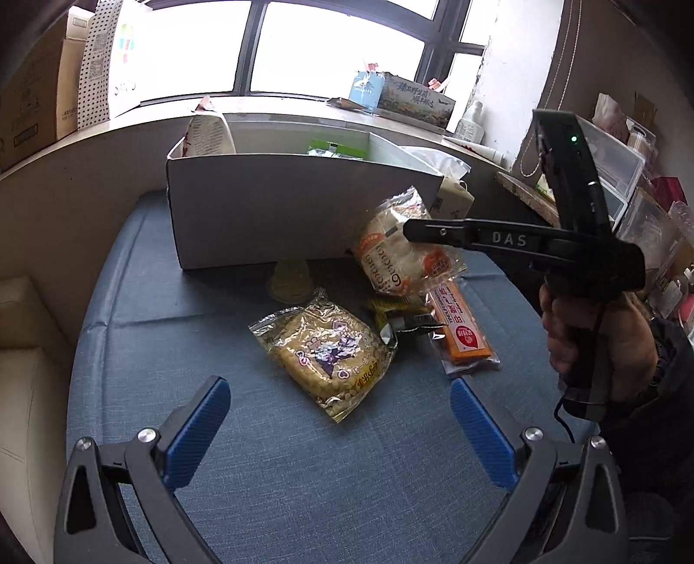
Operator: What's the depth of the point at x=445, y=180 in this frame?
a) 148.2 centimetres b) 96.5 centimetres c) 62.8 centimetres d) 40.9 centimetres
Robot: d)
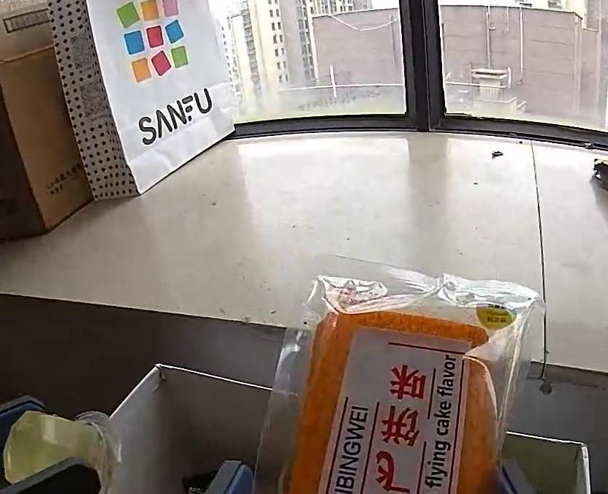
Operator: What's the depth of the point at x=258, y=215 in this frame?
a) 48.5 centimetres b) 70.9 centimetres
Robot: a)
